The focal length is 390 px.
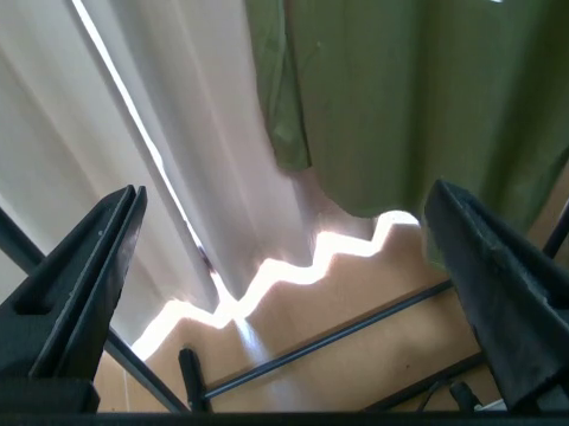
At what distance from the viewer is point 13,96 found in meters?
0.444

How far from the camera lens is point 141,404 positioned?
0.785 meters

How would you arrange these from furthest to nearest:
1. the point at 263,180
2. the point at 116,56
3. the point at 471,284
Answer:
the point at 263,180
the point at 116,56
the point at 471,284

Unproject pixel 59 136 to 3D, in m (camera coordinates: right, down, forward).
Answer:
(-0.302, -0.103, 0.494)

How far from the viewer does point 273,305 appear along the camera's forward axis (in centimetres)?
90.1

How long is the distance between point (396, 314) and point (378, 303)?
0.043m

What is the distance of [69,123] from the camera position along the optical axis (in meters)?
0.480

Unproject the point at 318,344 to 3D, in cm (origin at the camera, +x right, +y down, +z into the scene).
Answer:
(7.1, 28.3, 82.9)

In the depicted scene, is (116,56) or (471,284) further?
(116,56)

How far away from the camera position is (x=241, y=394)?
0.783 metres

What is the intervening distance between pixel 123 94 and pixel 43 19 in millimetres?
116

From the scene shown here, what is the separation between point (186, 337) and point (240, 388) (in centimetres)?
17.5

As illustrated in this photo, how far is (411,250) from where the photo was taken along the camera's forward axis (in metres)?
0.963

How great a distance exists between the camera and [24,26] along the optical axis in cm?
39.0

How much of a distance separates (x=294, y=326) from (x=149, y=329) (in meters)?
0.324

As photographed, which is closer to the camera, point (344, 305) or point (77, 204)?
point (77, 204)

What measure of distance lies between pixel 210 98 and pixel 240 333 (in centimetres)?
54.3

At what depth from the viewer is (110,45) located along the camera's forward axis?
1.432 feet

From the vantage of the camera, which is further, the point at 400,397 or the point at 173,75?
the point at 400,397

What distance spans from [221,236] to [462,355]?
1.791ft

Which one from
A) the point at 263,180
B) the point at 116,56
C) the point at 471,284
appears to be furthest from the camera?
the point at 263,180

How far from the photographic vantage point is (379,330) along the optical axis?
84.1 cm

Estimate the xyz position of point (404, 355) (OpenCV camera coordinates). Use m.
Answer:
(0.245, 0.292, 0.802)
